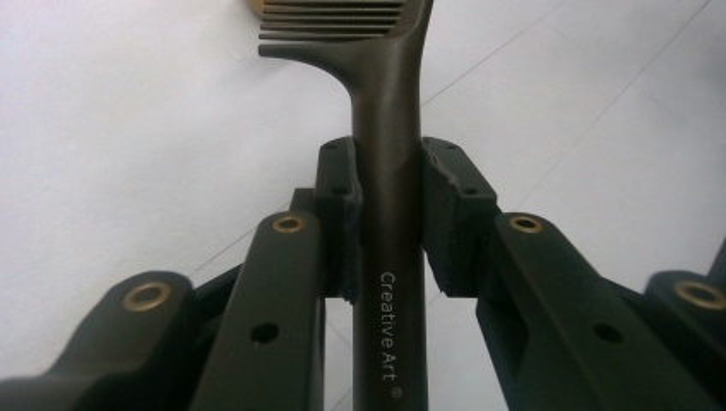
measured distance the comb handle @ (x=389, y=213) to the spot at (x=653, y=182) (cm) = 25.2
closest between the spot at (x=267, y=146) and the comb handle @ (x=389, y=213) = comb handle @ (x=389, y=213)
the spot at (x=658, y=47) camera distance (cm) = 32.7
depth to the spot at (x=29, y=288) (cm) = 17.1
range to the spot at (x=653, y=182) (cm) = 25.5
